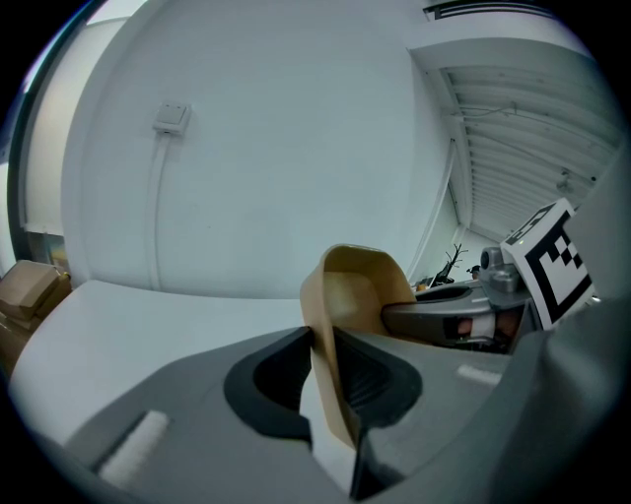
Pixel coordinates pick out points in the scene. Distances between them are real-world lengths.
<question>How far would I have to move to get from the spot at pixel column 362, row 295 to the spot at pixel column 218, row 310 in a straight line? Reply in plain English.</question>
<answer>Close to 40.6cm.</answer>
<question>Please determine how far apart the spot at pixel column 442, row 174 and the spot at pixel column 403, row 299 are. Reply in plain English.</question>
<answer>The distance is about 168.6cm.</answer>
<question>Which of these is closer to the viewer: the spot at pixel column 403, row 299 or the spot at pixel column 218, row 310? Reply in plain English.</question>
<answer>the spot at pixel column 403, row 299</answer>
<question>Given the spot at pixel column 337, row 201 and the spot at pixel column 376, row 355, return the one closer to the camera. Reply in plain English.</question>
<answer>The spot at pixel column 376, row 355.</answer>
